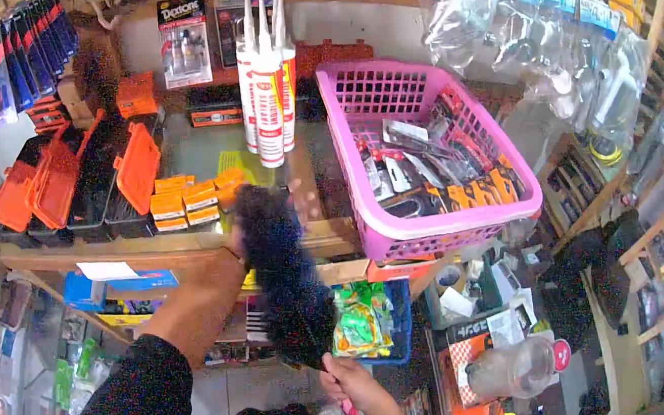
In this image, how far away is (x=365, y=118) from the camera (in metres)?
0.672

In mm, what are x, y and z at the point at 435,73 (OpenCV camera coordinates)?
(246, -294, 632)

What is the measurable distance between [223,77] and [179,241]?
34.9 cm

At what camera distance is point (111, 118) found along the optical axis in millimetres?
487

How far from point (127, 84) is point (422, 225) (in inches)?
24.56

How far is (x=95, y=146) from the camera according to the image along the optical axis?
45.1 cm

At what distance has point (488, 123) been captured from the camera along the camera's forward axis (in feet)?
1.741

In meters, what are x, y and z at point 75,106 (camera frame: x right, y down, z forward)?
(-0.525, -0.208, 0.457)

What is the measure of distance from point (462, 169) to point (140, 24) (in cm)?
99.0

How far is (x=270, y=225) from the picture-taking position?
1.464 feet

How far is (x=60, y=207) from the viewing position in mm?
364

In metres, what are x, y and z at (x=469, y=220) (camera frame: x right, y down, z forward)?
(0.183, 0.019, 0.383)

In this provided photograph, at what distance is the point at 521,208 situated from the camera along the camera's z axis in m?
0.410

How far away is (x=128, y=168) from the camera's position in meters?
0.370

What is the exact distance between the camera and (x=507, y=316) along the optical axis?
0.796m
